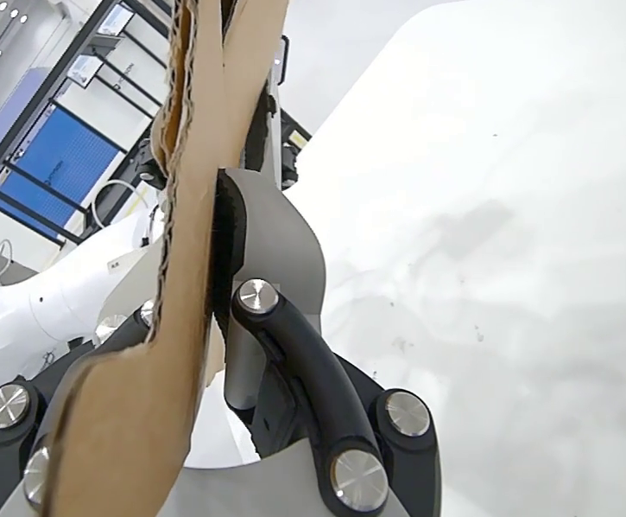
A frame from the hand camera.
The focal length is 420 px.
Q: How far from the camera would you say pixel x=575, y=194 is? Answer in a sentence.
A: Pixel x=575, y=194 sits 35.8 centimetres from the camera.
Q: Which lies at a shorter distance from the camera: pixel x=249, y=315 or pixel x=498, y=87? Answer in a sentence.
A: Of pixel x=249, y=315 and pixel x=498, y=87, the lower depth value goes to pixel x=249, y=315.
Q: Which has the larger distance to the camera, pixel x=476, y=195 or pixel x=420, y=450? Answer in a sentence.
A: Between pixel x=476, y=195 and pixel x=420, y=450, the one lying at greater depth is pixel x=476, y=195.
